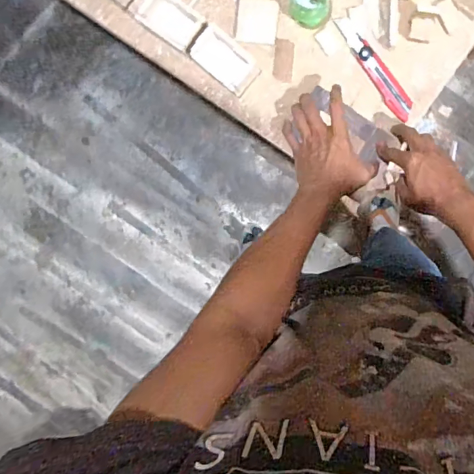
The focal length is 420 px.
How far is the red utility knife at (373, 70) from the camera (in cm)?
65.7
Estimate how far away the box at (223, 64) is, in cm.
63.2
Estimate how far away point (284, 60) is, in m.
0.66
